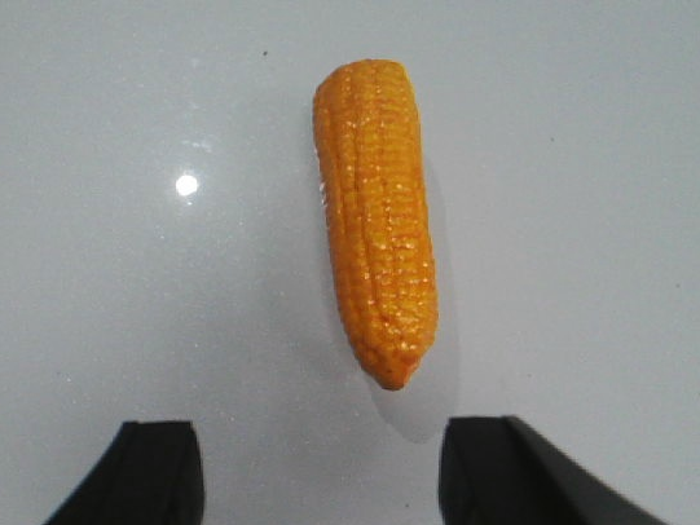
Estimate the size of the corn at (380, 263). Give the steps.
True size ≈ 13.2 cm
Endpoints: (359, 61), (394, 388)
Size in pixels = √((394 - 359)² + (388 - 61)²) = 329 px
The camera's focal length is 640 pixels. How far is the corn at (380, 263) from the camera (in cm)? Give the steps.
Distance = focal length · true size / size in pixels = 640 · 13.2 / 329 = 25.7 cm
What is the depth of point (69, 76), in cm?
32.2
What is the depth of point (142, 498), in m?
0.091
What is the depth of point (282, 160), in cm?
29.7
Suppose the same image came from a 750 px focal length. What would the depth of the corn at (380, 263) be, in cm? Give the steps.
Distance = focal length · true size / size in pixels = 750 · 13.2 / 329 = 30.1 cm
